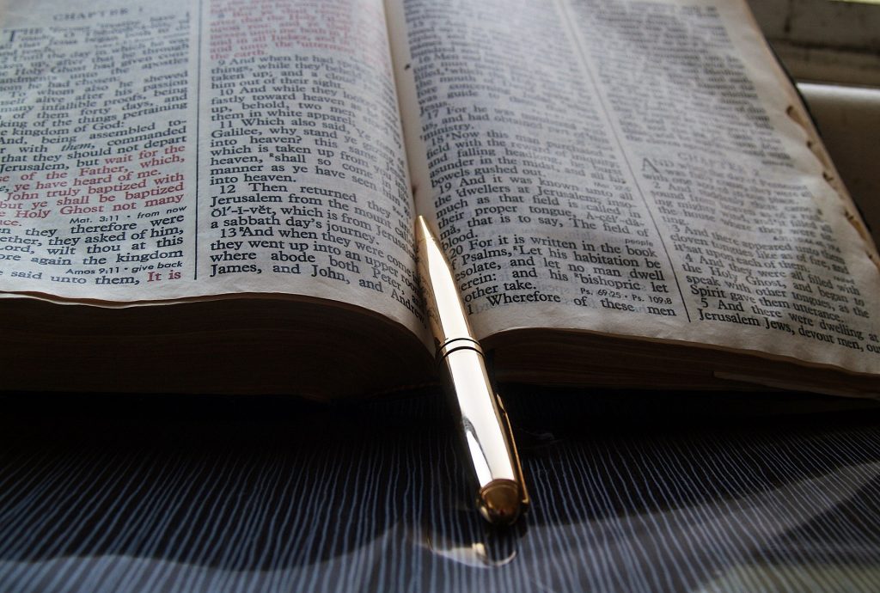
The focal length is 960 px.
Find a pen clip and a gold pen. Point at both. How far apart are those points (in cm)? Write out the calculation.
Pen clip: at (514, 453), depth ≈ 23.5 cm
Gold pen: at (471, 388), depth ≈ 24.0 cm
Difference in the image plane ≈ 1.9 cm
Depth difference = 24.0 − 23.5 = 0.5 cm
Distance = √(difference in the image plane² + depth difference²) = √(1.9² + 0.5²) = 2.0 cm
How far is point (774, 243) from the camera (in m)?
0.298
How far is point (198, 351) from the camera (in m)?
0.254
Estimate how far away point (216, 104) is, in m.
0.288
